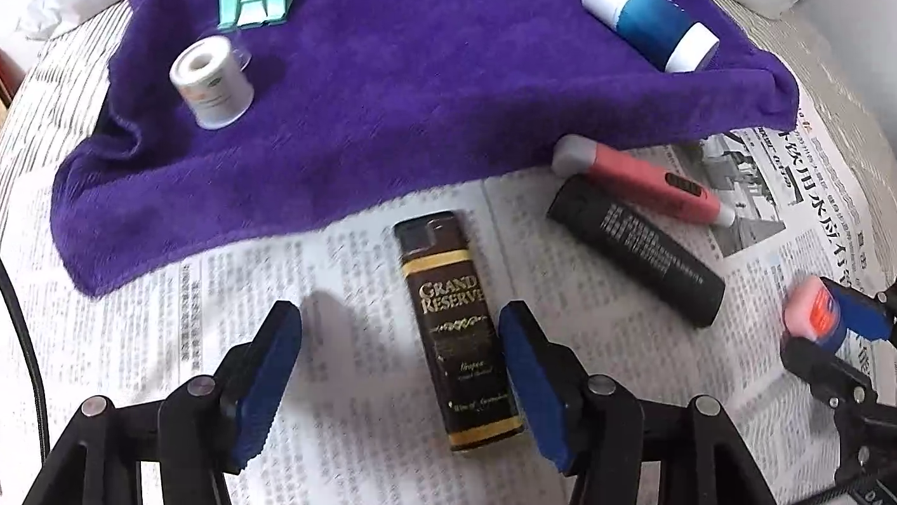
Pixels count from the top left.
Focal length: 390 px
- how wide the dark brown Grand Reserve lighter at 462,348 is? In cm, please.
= 2.2
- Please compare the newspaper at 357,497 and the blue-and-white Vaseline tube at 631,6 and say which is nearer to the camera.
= newspaper
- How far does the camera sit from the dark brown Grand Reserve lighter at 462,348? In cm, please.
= 11.0
